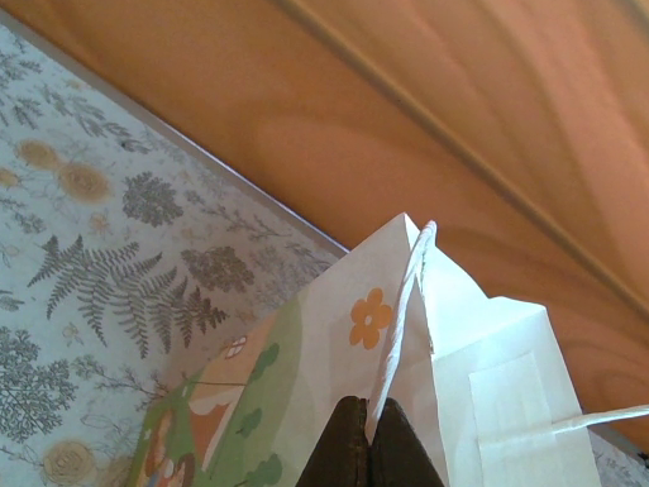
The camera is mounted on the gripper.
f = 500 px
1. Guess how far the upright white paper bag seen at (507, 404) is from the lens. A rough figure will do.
approx. 22 cm
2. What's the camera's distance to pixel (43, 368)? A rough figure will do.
approx. 34 cm
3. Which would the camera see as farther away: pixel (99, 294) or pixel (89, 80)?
pixel (89, 80)
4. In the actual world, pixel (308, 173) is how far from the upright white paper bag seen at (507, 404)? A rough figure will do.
approx. 41 cm
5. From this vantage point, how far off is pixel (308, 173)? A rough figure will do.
approx. 58 cm
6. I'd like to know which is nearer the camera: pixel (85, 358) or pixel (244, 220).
pixel (85, 358)
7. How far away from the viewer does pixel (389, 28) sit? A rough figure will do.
approx. 46 cm
